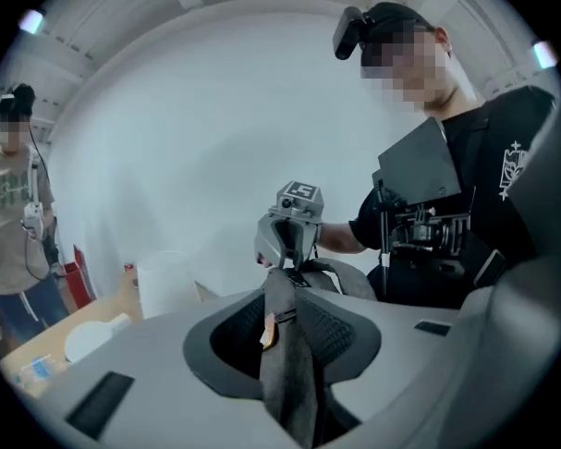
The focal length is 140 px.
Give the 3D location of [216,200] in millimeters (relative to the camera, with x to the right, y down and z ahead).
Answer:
(-263, -100, 541)

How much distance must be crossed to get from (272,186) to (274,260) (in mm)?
419

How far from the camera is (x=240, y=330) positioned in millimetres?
81

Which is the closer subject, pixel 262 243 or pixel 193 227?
pixel 262 243

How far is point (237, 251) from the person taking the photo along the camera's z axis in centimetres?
57.4

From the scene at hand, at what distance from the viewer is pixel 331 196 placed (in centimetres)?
55.1

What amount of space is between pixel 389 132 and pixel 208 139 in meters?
0.86

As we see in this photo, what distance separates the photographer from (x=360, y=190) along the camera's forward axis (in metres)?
0.56

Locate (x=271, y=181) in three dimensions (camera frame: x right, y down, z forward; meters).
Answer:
(-0.037, -0.170, 0.535)

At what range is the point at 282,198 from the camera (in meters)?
0.25

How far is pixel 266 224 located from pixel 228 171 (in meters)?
0.42

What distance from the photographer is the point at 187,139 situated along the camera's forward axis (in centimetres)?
49.5

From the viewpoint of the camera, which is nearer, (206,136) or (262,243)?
(262,243)

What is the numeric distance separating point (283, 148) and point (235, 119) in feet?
0.81

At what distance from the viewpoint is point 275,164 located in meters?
0.53

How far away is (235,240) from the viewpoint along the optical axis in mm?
567
